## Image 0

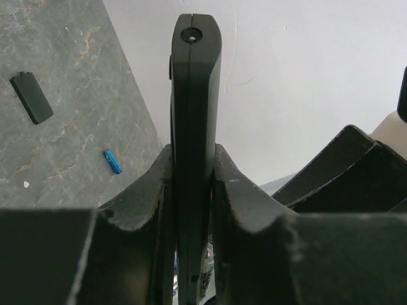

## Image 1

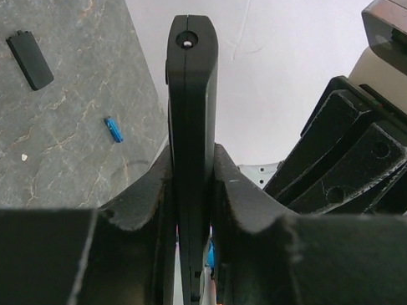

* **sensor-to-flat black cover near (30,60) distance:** 33 centimeters
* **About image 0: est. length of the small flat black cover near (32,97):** 6 centimeters
